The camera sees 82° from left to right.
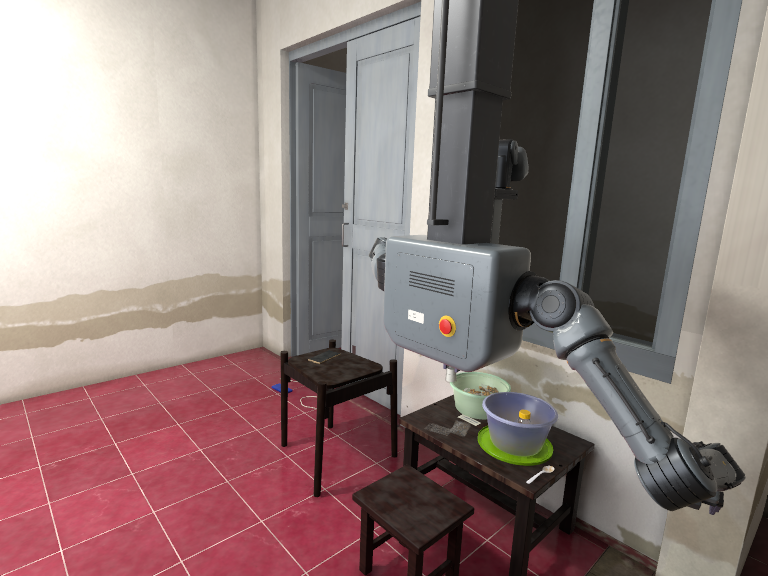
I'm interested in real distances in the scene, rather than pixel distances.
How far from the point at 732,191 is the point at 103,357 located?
3.134 metres

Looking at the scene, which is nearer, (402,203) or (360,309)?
(402,203)

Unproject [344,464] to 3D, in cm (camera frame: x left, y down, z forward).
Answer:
(17.8, 79.7, 200.8)

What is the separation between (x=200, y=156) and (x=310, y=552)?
242.0 centimetres

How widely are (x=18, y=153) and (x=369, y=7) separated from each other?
193.4 centimetres

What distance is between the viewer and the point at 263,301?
11.038 ft

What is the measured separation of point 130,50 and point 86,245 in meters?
1.139

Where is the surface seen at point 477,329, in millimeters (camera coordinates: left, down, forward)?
(-194, 86, 921)

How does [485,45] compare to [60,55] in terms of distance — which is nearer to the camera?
[485,45]

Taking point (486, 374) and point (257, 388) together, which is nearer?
point (486, 374)

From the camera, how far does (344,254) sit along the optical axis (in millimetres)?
2661

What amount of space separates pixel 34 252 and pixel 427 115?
2.200 m

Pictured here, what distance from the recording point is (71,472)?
1881 mm

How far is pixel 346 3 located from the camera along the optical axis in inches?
90.48

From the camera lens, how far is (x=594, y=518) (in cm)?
162.9

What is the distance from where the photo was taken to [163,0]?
2594mm

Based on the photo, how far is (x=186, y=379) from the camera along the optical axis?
282.0cm

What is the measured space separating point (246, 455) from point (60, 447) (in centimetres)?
86.1

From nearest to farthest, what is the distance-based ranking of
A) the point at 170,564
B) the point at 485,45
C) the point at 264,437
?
the point at 485,45, the point at 170,564, the point at 264,437

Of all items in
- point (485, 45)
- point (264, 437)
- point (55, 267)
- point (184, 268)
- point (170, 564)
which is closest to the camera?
point (485, 45)

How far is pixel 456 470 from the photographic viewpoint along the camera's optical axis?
1804 mm

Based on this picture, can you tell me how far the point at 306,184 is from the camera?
3038mm

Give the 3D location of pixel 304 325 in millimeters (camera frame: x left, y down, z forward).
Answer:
(579, 273, 3240)
